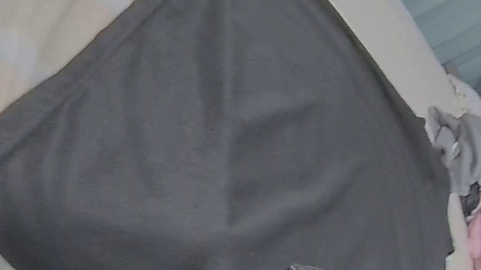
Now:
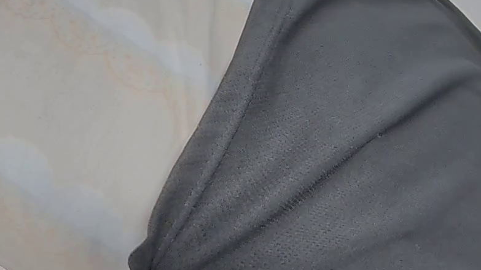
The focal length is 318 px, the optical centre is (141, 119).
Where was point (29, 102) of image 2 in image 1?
out of view
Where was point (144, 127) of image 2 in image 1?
out of view
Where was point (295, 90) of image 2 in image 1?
[122, 93]
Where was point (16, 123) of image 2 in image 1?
out of view
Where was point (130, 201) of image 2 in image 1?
out of view
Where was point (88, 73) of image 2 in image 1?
out of view
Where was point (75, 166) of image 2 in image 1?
out of view
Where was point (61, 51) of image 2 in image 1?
out of view
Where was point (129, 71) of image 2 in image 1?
out of view
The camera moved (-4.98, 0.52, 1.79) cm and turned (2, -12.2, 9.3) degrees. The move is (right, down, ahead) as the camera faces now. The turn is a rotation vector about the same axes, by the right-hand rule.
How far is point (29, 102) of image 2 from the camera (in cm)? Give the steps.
In image 1: out of view, so can't triangulate
Depth: about 11.7 cm
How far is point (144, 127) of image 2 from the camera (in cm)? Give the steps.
In image 1: out of view, so can't triangulate
Depth: about 12.3 cm
